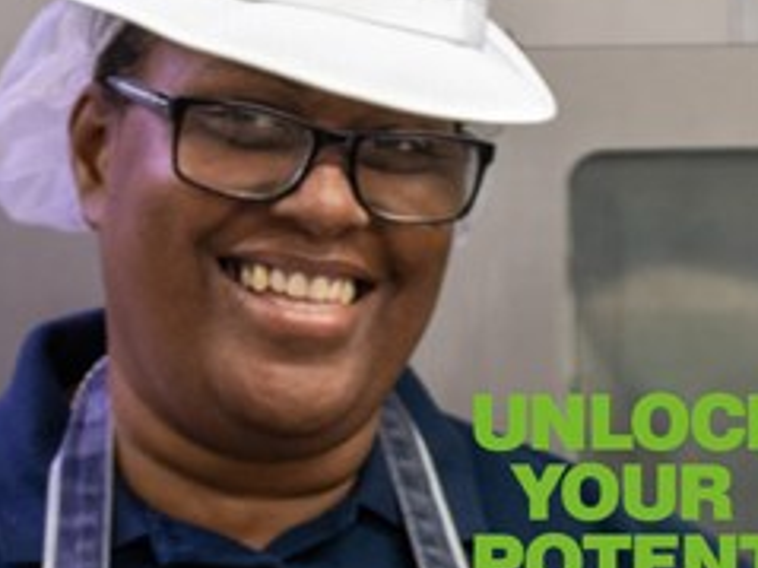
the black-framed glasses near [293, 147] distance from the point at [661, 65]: 0.6 feet
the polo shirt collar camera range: 4.5 feet
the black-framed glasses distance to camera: 4.3 feet
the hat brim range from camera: 4.3 feet
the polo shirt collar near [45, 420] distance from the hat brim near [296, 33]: 0.6 feet
